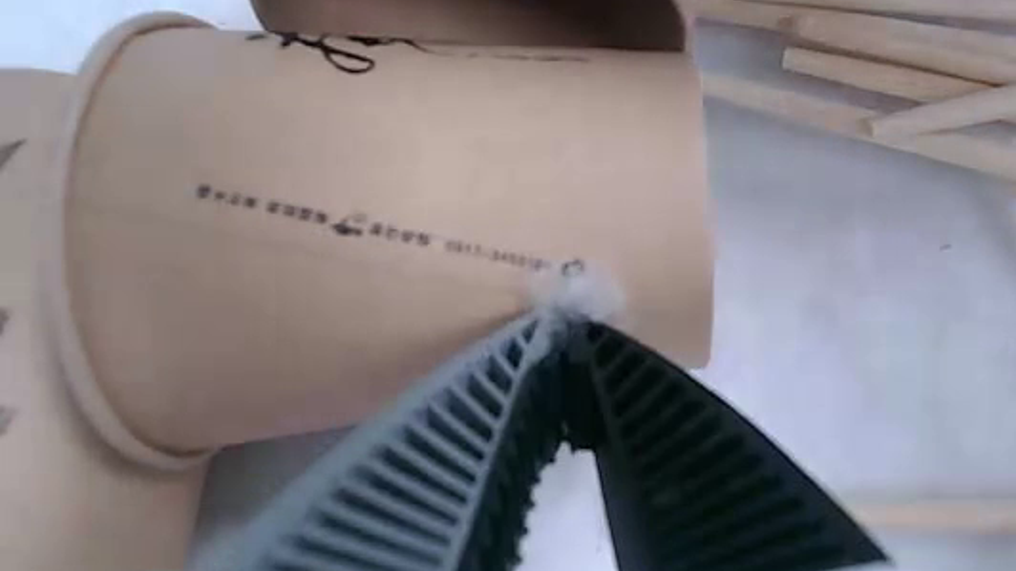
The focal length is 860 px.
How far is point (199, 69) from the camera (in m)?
0.118
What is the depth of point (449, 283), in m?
0.114
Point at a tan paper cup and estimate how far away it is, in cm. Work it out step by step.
Location: (298, 220)
Edge pixels: (62, 240), (707, 240)
Apparent span = 707 - 62 = 645 px
Actual span: about 8.4 cm
Distance from the camera = focal length * actual span / apparent span = 860 * 8.4 / 645 = 11.2 cm
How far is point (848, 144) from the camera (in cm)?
17.3
